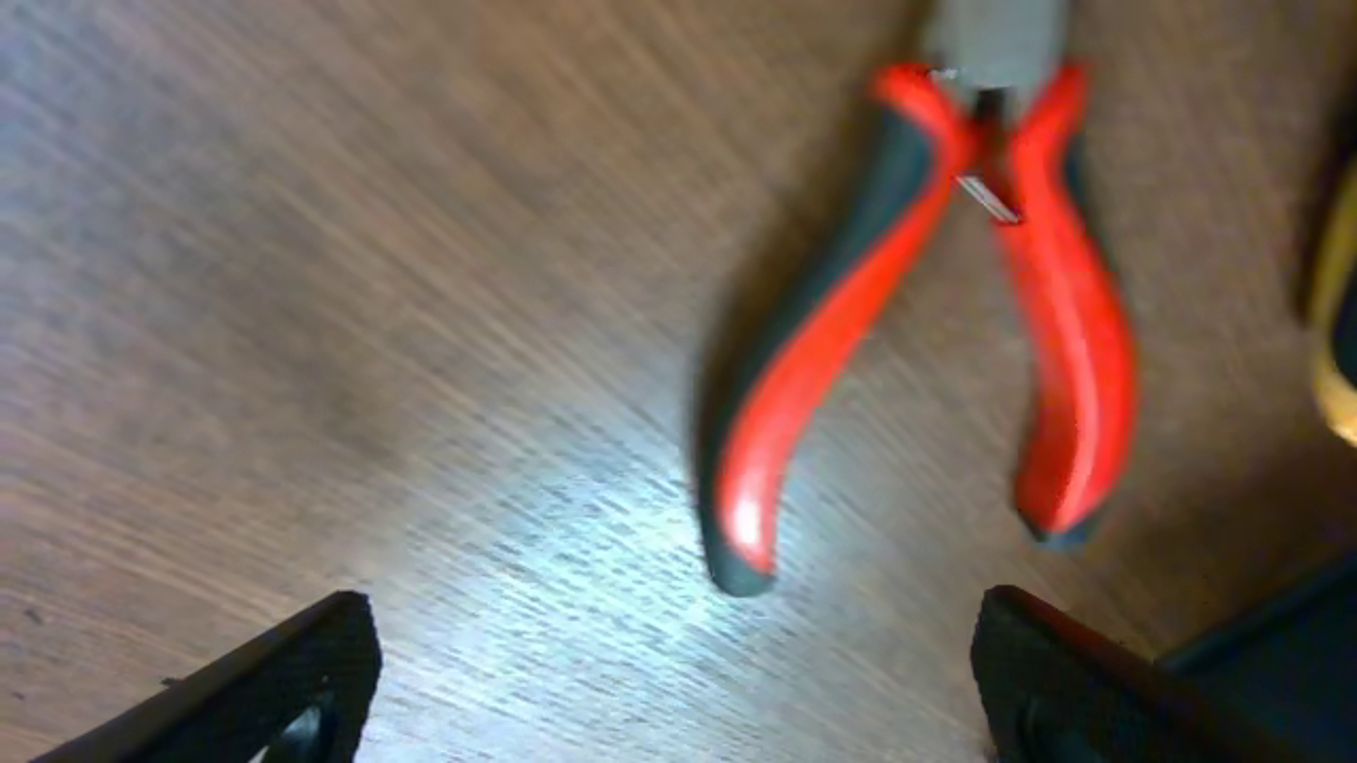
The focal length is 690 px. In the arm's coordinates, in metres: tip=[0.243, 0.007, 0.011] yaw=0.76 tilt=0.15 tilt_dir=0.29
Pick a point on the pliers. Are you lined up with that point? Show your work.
Pliers: pixel (1001, 87)
Going straight down, the gripper lands at: (654, 506)
Offset right in the image ≈ 0.039 m
Offset up in the image ≈ 0.067 m
Image right, in the arm's axes = (cos(yaw), sin(yaw)) = (cos(0.76), sin(0.76)) = (0.725, 0.689)
Image up, in the arm's axes = (-sin(yaw), cos(yaw)) = (-0.689, 0.725)
Move = offset right · image right + offset up · image up = 0.039 · (0.725, 0.689) + 0.067 · (-0.689, 0.725) = (-0.018, 0.075) m
Goal = tip + move = (0.243, 0.007) + (-0.018, 0.075) = (0.225, 0.082) m
Distance to move = √((-0.018)² + 0.075²) = 0.077 m
Lined up (within 0.02 m)? 0.077 ≥ 0.02, so no
